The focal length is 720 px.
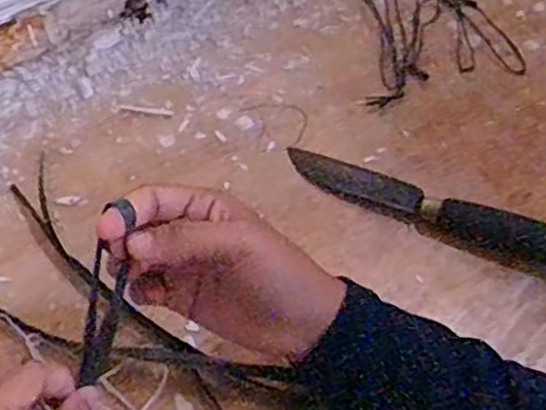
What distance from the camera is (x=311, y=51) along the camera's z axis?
24.71 inches

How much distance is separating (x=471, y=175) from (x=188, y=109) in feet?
0.748

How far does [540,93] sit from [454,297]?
0.229 m

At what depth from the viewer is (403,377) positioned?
1.386ft

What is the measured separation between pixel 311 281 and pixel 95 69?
318mm

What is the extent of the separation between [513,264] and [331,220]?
0.425ft

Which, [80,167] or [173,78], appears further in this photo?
[173,78]

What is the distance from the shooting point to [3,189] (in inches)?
20.34

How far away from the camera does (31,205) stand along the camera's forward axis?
51.1 cm

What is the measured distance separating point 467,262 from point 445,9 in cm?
26.5

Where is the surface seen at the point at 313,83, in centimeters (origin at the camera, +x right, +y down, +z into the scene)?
(3.4, -10.2, 60.4)

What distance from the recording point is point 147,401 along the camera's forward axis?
0.436 m

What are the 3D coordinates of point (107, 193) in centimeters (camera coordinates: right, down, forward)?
(-12.0, -0.9, 52.0)

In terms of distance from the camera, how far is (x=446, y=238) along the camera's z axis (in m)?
0.523

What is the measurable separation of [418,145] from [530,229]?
0.111 meters

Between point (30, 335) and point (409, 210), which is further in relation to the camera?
point (409, 210)

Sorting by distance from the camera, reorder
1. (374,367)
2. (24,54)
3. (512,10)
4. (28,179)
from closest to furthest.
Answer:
(374,367), (28,179), (24,54), (512,10)

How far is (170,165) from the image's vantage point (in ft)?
1.775

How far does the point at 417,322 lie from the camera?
0.417 m

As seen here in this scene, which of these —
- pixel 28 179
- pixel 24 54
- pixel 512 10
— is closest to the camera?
pixel 28 179

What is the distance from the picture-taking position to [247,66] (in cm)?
61.1

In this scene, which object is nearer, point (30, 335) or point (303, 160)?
point (30, 335)

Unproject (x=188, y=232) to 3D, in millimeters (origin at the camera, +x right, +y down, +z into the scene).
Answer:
(-39, 13, 335)
